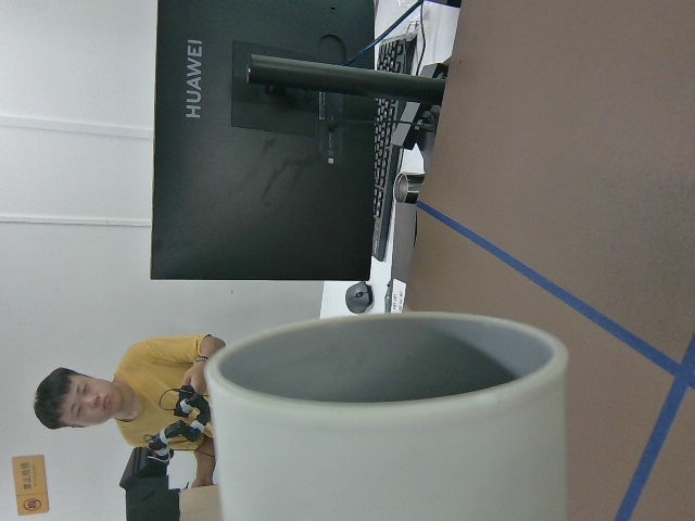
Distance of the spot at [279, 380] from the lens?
160 millimeters

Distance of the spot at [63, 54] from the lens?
2071 millimeters

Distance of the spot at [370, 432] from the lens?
101 millimeters

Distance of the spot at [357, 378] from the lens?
169 millimeters

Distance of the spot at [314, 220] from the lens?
732 millimeters

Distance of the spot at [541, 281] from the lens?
462 millimeters

